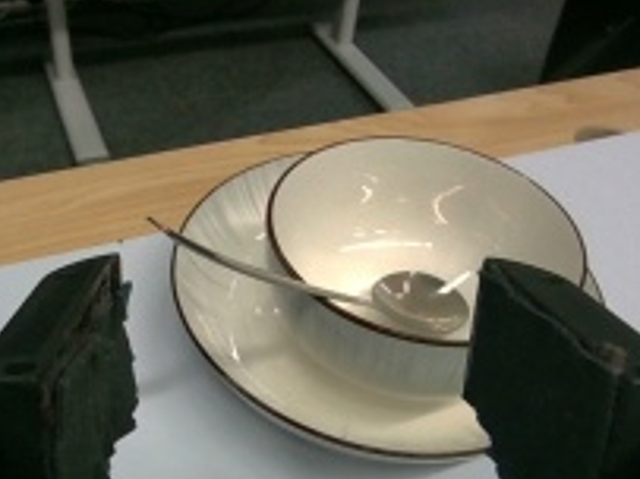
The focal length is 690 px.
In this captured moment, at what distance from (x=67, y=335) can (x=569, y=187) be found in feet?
1.262

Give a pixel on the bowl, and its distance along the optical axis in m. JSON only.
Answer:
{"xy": [417, 219], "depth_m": 0.301}

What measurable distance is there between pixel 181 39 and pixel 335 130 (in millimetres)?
1547

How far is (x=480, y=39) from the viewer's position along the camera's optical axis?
2.059m

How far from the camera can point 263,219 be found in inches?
13.30

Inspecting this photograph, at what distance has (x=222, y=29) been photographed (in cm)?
196.7

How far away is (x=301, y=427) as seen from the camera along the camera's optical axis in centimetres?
23.2

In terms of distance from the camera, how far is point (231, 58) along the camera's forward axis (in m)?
1.844

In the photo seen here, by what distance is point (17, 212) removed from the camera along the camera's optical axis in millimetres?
373

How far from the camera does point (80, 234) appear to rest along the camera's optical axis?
366 millimetres

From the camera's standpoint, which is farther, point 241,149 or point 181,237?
point 241,149

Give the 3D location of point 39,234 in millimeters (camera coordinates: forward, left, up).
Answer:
(362, 154, 3)

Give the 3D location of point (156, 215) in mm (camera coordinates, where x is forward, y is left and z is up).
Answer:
(386, 94, 13)

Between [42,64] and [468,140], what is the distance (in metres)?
1.528

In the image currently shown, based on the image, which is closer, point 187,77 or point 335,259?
point 335,259

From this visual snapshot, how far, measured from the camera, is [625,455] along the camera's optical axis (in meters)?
0.077

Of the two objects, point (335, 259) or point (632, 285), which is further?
point (632, 285)

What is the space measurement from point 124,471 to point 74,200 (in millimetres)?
195
